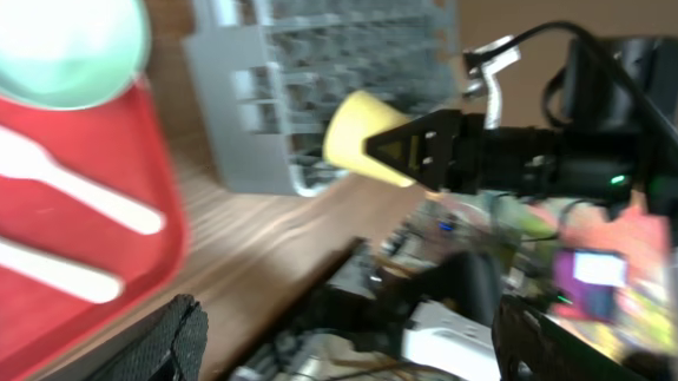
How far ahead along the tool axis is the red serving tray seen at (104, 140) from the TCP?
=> 21.7 centimeters
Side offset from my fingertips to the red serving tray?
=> Left: 19.8 centimeters
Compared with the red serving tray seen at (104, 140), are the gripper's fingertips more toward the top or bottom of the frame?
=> Bottom
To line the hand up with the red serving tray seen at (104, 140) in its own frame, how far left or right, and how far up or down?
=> Left: 19.8 centimeters, down: 3.5 centimeters
